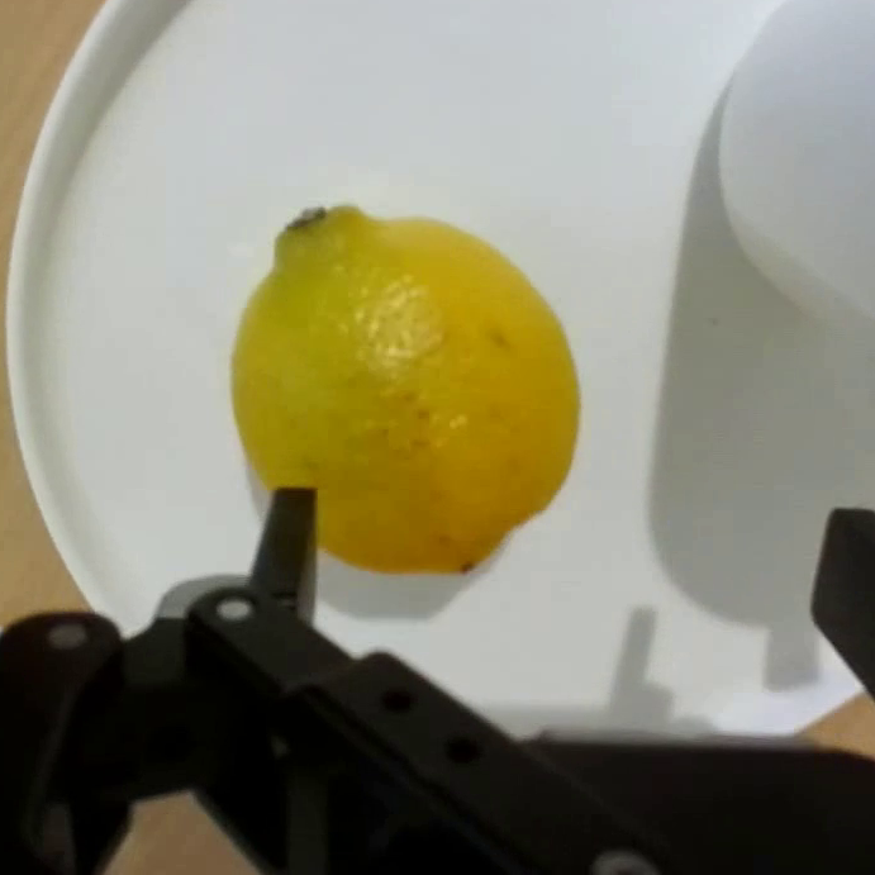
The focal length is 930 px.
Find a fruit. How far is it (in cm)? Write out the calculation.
Pixel: (407, 393)
Opposite edges: (374, 572), (434, 222)
Size in the image = √((434 − 374)² + (572 − 222)²) = 355 px
Physical size ≈ 7.0 cm
Depth = focal length × physical size ÷ size in the image = 930 × 7.0 ÷ 355 = 18.3 cm
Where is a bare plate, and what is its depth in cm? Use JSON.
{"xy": [132, 215], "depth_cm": 21.7}
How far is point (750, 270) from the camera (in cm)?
24.1
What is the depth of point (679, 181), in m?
0.230
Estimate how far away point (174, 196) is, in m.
0.217
